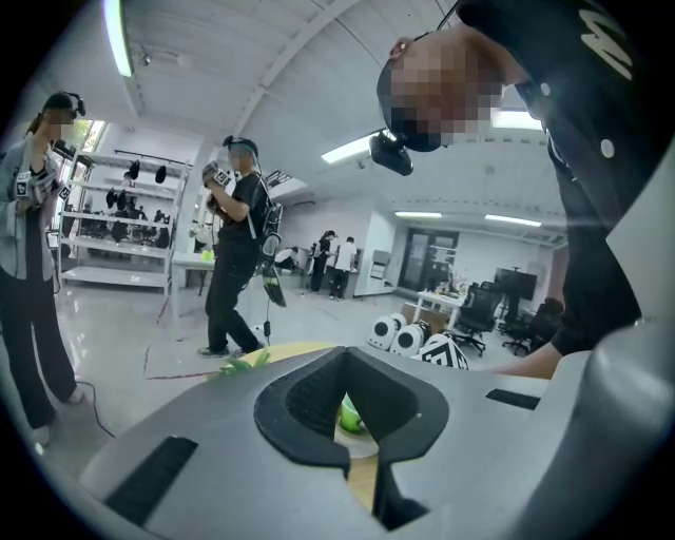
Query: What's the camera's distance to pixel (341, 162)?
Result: roughly 2.78 meters
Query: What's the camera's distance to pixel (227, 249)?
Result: roughly 0.91 meters
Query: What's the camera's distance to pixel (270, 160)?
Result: roughly 2.72 meters
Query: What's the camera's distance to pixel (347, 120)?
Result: roughly 1.67 meters
